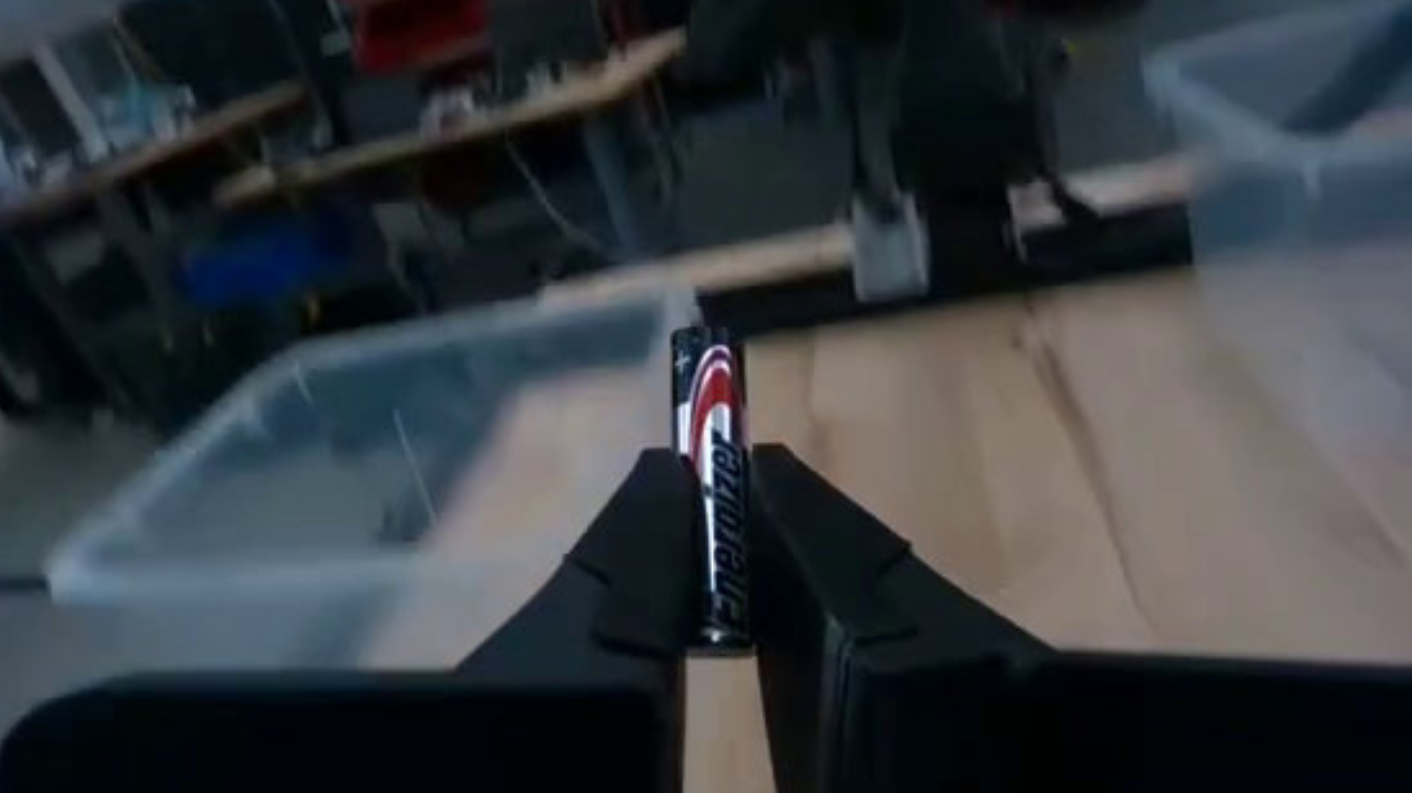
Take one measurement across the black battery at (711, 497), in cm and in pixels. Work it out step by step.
Actual size ≈ 3.9 cm
Opposite edges: (709, 328), (713, 652)
Size in the image = √((713 − 709)² + (652 − 328)²) = 324 px
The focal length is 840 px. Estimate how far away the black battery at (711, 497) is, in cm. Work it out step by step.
Depth = focal length × actual size ÷ size in the image = 840 × 3.9 ÷ 324 = 10.1 cm
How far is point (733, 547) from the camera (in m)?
0.091
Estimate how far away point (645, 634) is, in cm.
6.1
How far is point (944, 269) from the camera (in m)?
0.572
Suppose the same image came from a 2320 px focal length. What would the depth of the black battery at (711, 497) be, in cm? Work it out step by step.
Depth = focal length × actual size ÷ size in the image = 2320 × 3.9 ÷ 324 = 27.9 cm
